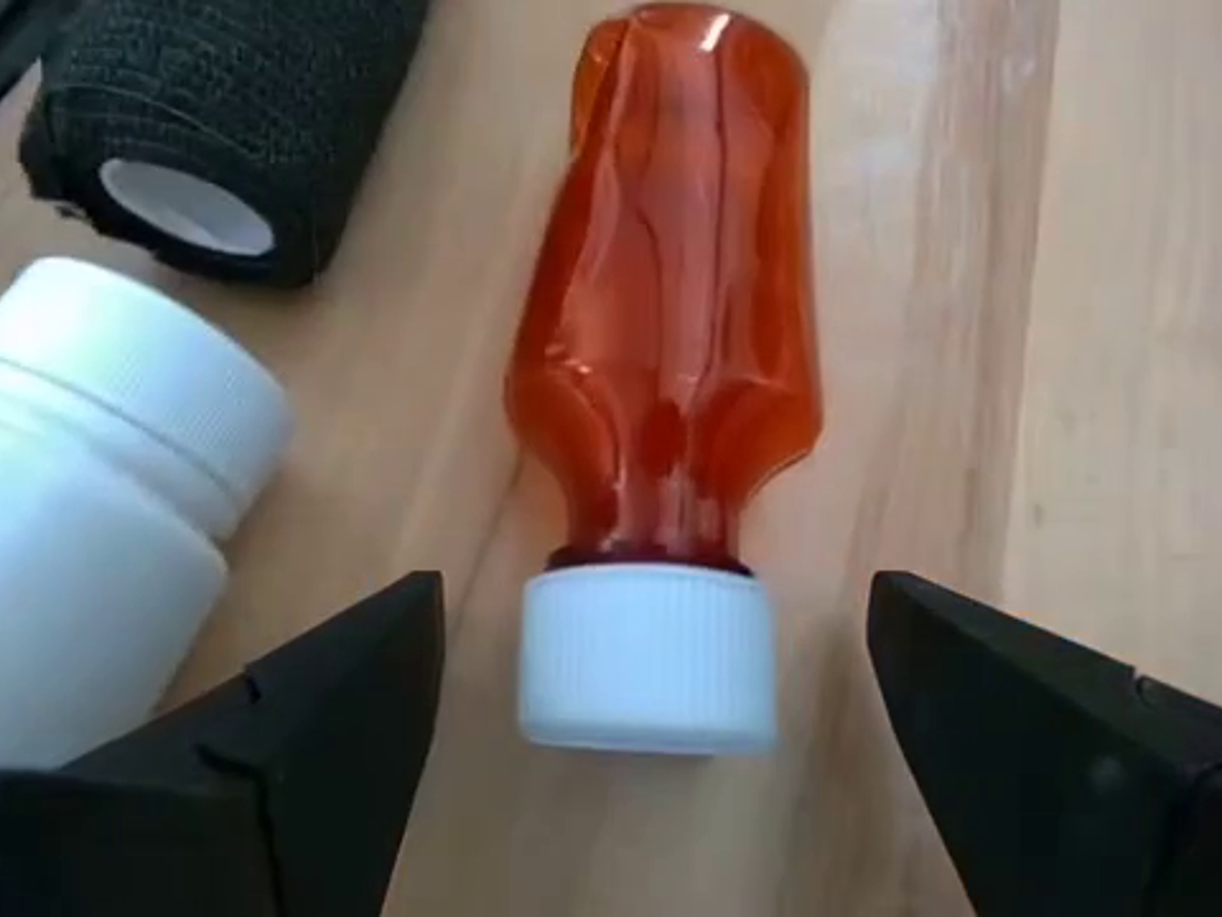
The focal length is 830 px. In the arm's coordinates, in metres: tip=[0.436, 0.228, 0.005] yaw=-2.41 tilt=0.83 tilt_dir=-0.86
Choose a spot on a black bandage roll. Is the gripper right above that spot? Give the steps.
Black bandage roll: pixel (227, 115)
Going straight down, the gripper lands at: (653, 601)
Offset right in the image ~ -0.059 m
Offset up in the image ~ 0.058 m
Image right, in the arm's axes = (cos(yaw), sin(yaw)) = (cos(-2.41), sin(-2.41)) = (-0.744, -0.668)
Image up, in the arm's axes = (-sin(yaw), cos(yaw)) = (0.668, -0.744)
Move = offset right * image right + offset up * image up = -0.059 * (-0.744, -0.668) + 0.058 * (0.668, -0.744) = (0.083, -0.004) m
New position = tip + move = (0.436, 0.228) + (0.083, -0.004) = (0.519, 0.224) m
Distance to move = sqrt(0.083**2 + (-0.004)**2) = 0.083 m
Lined up (within 0.02 m)? 0.083 >= 0.02, so no
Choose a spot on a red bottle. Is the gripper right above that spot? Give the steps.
Red bottle: pixel (665, 383)
Going straight down, the gripper lands at: (653, 601)
Offset right in the image ~ 0.000 m
Offset up in the image ~ 0.021 m
Image right, in the arm's axes = (cos(yaw), sin(yaw)) = (cos(-2.41), sin(-2.41)) = (-0.744, -0.668)
Image up, in the arm's axes = (-sin(yaw), cos(yaw)) = (0.668, -0.744)
Move = offset right * image right + offset up * image up = 0.000 * (-0.744, -0.668) + 0.021 * (0.668, -0.744) = (0.014, -0.016) m
New position = tip + move = (0.436, 0.228) + (0.014, -0.016) = (0.450, 0.212) m
Distance to move = sqrt(0.014**2 + (-0.016)**2) = 0.021 m
Lined up (within 0.02 m)? 0.021 >= 0.02, so no
